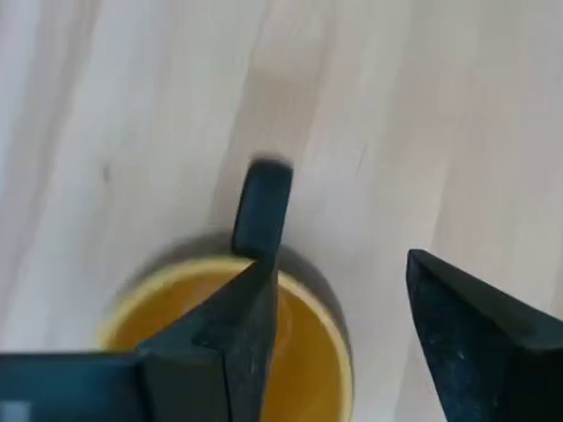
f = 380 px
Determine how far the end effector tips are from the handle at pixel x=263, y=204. 0.121 meters
